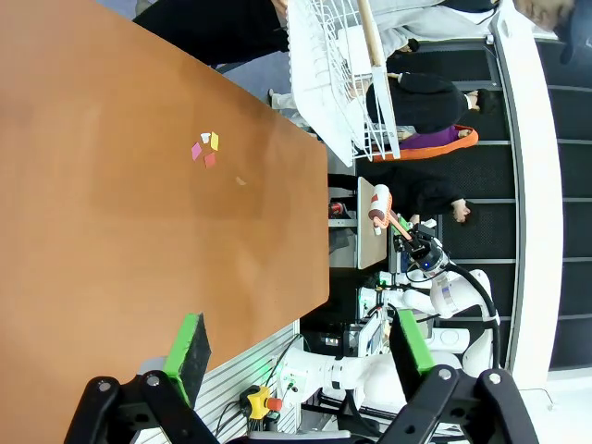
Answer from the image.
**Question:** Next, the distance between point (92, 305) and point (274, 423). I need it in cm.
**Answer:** 75.2

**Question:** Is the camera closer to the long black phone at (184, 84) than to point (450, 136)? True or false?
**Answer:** not in the image

